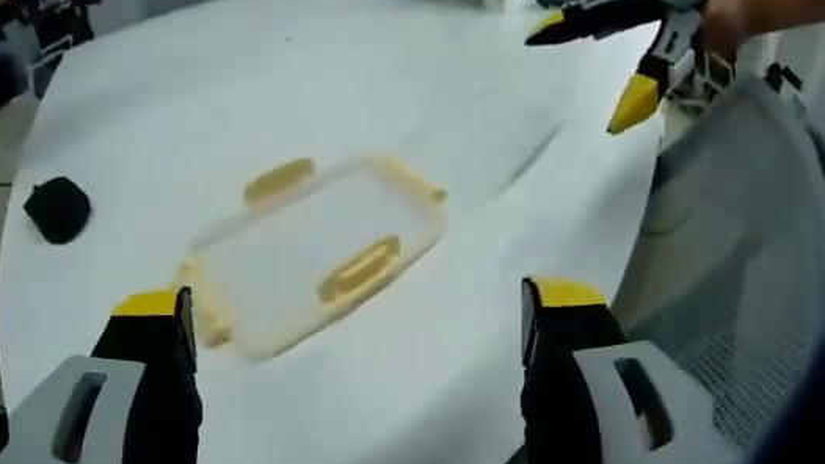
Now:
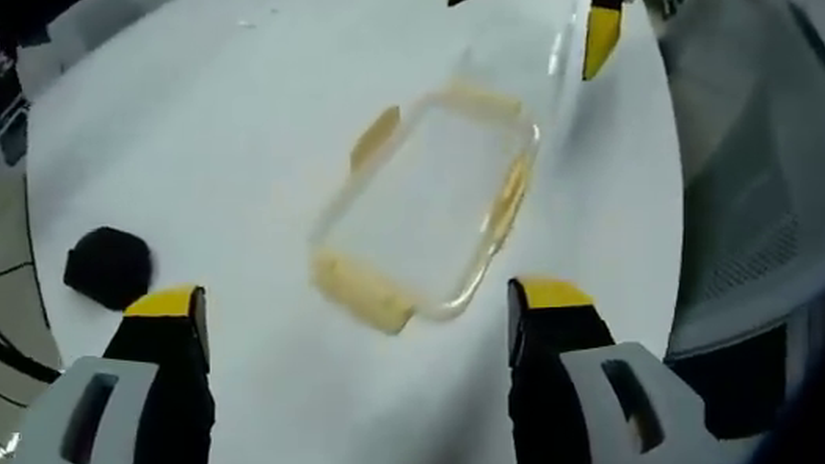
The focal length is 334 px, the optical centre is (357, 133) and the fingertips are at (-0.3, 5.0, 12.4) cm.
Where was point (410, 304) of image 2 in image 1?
[224, 328]
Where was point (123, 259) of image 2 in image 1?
[68, 207]
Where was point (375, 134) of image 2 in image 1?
[278, 178]
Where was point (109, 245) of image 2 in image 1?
[62, 192]
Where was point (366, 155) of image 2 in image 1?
[264, 195]
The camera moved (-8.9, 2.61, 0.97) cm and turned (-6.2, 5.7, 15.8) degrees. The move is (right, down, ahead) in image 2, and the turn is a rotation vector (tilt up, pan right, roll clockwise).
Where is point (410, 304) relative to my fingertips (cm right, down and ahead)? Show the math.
Match in image 1: (224, 328)
Lens distortion: too large to triangulate
Depth ~ 16.5 cm
Right of the camera ~ 2.9 cm
Down from the camera ~ 9.4 cm
Offset = (right, down, depth) - fingertips = (2.9, 9.4, 16.5) - (-0.3, 5.0, 12.4) = (3.2, 4.4, 4.1) cm
Between the fingers? no
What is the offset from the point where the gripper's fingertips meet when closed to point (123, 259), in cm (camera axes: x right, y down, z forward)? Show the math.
Match in image 1: (68, 207)
Lens distortion: too large to triangulate
Depth ~ 18.6 cm
Right of the camera ~ -17.0 cm
Down from the camera ~ 9.2 cm
Offset = (right, down, depth) - fingertips = (-17.0, 9.2, 18.6) - (-0.3, 5.0, 12.4) = (-16.7, 4.2, 6.2) cm
Between the fingers? no
